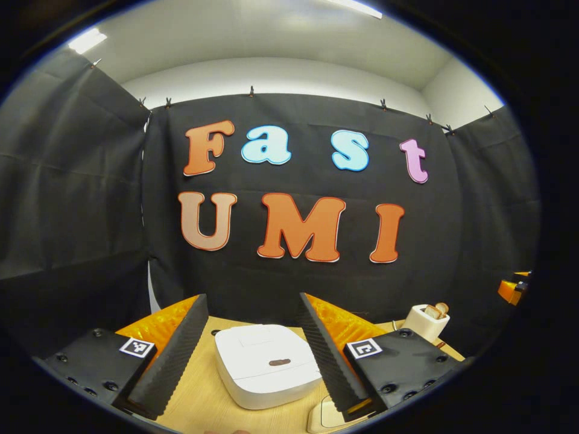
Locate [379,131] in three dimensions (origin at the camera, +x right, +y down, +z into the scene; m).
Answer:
(0.492, -0.499, 0.843)

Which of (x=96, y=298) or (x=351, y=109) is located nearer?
(x=96, y=298)

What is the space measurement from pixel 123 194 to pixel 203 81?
98.8 cm

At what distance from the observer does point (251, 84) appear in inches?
35.06

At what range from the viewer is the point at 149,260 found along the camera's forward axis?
2.823 feet

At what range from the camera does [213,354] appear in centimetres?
48.3

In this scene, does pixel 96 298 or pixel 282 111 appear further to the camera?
pixel 282 111

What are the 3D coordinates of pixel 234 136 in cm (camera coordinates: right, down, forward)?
(-25.9, -46.2, 86.1)

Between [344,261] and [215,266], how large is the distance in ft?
1.992

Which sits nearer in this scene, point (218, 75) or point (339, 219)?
point (339, 219)

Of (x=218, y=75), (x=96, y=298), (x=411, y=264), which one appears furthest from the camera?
(x=218, y=75)

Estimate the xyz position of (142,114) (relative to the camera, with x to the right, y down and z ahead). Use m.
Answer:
(-0.877, -0.758, 0.781)

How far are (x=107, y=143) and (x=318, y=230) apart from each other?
1.115m

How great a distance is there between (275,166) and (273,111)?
0.361 metres

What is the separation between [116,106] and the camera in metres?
0.523

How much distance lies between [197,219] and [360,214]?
772mm

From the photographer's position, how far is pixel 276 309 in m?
0.828

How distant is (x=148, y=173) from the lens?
86.1 centimetres

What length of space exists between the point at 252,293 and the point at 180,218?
1.886 ft

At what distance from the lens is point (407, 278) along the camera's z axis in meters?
0.800

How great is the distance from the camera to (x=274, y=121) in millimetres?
859

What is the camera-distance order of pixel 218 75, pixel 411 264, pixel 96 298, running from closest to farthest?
pixel 96 298
pixel 411 264
pixel 218 75

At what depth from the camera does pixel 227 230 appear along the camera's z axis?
0.851 meters
